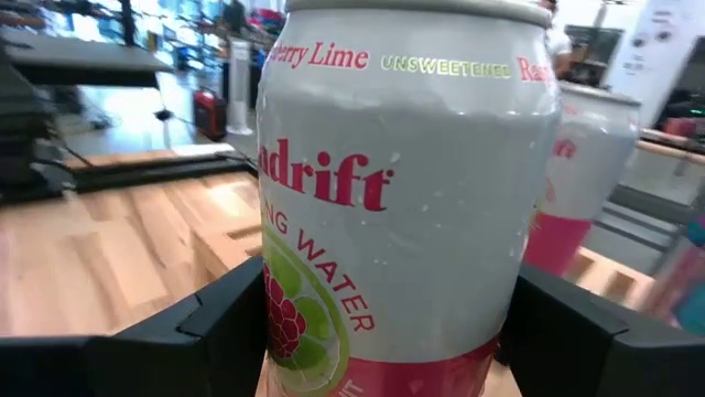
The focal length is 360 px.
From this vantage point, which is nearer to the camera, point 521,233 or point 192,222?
point 521,233

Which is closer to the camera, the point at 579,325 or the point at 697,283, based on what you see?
the point at 579,325

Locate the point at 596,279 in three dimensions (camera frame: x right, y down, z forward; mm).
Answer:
(185, 60, 265)

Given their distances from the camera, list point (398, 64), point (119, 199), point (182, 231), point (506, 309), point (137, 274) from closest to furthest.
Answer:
point (398, 64) → point (506, 309) → point (137, 274) → point (182, 231) → point (119, 199)

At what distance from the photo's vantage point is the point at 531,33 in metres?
0.063

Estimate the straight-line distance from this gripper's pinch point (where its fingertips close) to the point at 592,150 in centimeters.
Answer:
14.0

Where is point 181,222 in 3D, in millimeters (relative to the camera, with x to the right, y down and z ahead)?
(-260, 35, 548)

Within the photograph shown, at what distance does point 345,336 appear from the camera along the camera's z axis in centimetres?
7.1

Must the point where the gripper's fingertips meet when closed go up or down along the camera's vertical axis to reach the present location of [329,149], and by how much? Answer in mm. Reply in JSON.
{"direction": "up", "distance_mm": 27}

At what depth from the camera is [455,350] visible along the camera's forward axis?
7.4cm

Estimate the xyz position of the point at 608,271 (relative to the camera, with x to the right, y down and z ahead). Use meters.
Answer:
(0.203, 0.057, 0.277)

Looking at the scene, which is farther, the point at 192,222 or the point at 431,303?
the point at 192,222

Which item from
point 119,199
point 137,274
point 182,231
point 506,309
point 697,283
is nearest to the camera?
point 506,309

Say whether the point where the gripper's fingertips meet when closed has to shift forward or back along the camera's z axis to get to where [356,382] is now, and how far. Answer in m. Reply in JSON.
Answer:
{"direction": "back", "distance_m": 0.035}

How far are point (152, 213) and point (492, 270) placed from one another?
595 millimetres

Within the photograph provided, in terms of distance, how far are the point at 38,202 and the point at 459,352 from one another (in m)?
0.681

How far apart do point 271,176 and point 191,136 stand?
3.692 metres

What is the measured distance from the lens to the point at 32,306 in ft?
1.189

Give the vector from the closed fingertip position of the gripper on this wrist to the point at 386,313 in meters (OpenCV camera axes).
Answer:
(-0.004, 0.003, -0.041)

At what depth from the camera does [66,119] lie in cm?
323.0

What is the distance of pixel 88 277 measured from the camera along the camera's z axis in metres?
0.411

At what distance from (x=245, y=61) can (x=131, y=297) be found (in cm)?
360.6

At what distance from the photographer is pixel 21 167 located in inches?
20.42

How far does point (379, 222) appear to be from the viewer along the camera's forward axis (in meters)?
0.061

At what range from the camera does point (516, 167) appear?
0.062m

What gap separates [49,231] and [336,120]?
0.588 meters
